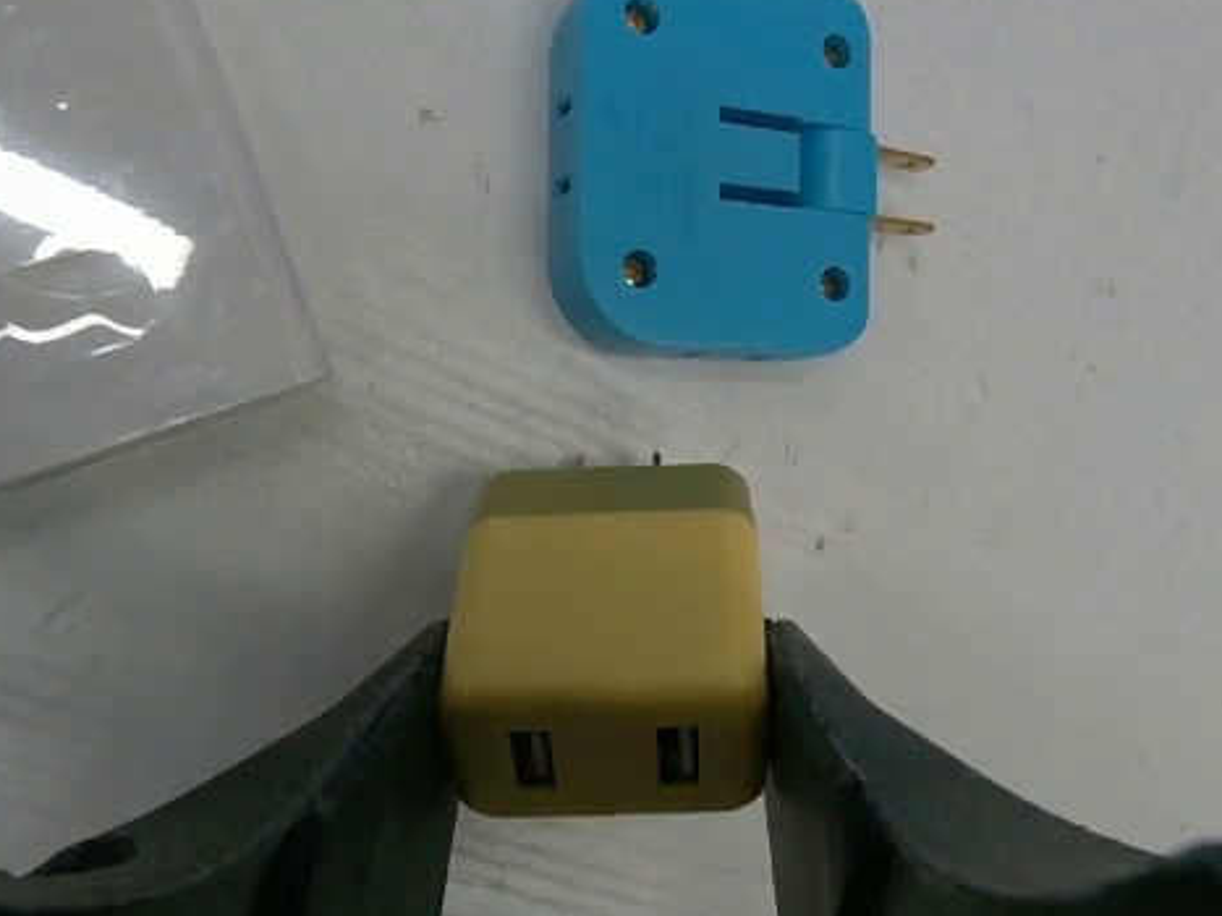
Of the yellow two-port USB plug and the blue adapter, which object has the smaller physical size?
the yellow two-port USB plug

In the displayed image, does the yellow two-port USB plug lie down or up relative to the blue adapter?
down

